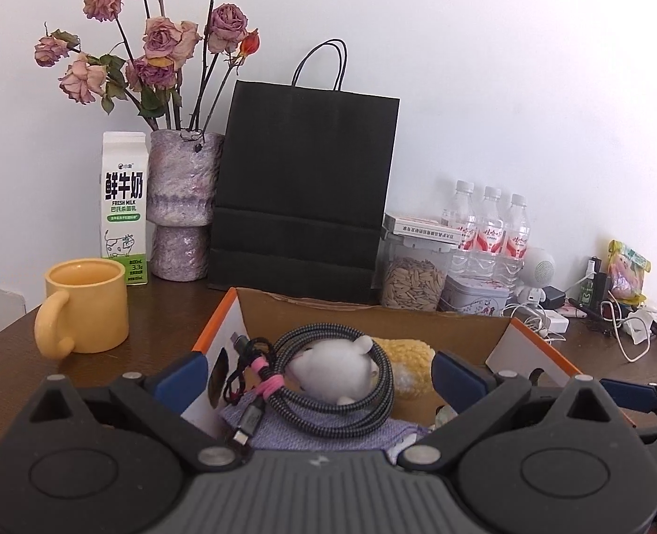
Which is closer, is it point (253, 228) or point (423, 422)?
point (423, 422)

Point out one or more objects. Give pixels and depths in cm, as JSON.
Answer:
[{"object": "open cardboard box", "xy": [369, 317], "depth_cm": 36.7}, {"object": "seed jar", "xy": [411, 282], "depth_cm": 54.1}, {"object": "black paper bag", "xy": [303, 187], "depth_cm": 50.7}, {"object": "milk carton", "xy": [124, 207], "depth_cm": 44.5}, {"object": "yellow mug", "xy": [85, 306], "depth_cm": 28.0}, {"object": "purple cloth", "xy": [314, 443], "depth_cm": 19.0}]

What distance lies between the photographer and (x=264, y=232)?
0.520 meters

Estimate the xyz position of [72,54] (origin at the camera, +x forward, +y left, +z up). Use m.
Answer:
(0.503, 0.552, 0.463)

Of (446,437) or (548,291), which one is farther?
(548,291)

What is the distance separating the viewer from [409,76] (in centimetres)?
56.7

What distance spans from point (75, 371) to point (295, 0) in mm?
677

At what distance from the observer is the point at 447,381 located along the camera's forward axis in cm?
12.1

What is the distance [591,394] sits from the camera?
71mm

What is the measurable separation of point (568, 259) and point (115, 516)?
0.871 meters

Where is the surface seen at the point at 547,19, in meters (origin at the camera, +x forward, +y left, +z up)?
(0.528, -0.500, 0.560)

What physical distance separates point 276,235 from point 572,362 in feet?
1.648

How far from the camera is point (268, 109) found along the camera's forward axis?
0.481 metres

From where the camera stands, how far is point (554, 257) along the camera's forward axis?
67.3cm

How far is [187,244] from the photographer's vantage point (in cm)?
52.8

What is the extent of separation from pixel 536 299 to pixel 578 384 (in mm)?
671

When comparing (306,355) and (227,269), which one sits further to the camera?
(227,269)

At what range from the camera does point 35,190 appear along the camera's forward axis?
573 mm
